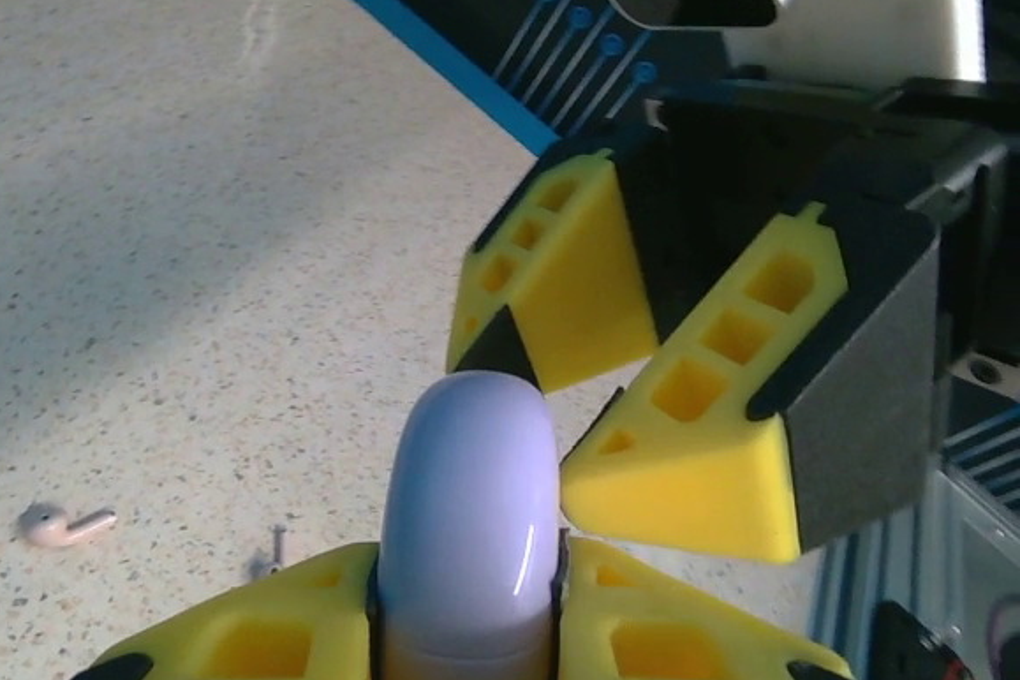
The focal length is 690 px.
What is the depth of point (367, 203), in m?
0.47
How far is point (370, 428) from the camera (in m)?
0.38
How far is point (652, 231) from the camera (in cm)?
16.1
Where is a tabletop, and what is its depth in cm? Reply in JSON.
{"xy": [157, 228], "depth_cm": 38.5}
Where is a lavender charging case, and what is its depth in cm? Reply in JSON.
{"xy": [471, 510], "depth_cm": 7.0}
